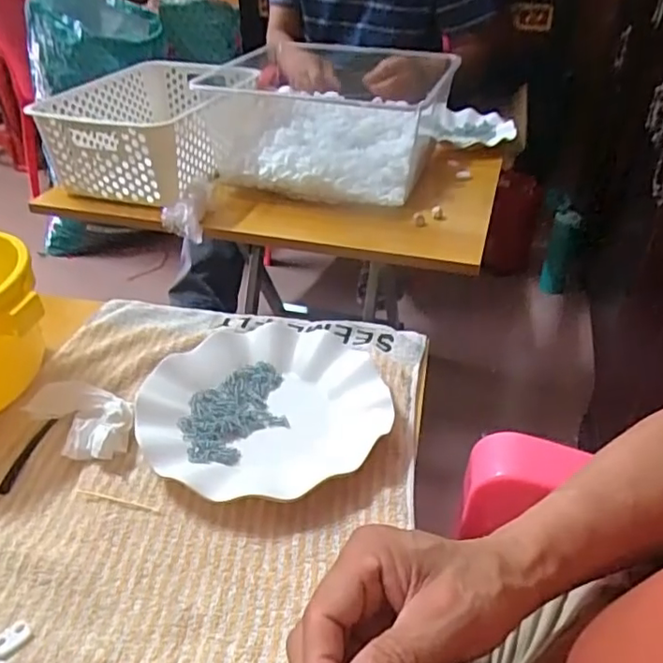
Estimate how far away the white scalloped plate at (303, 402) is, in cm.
46.9
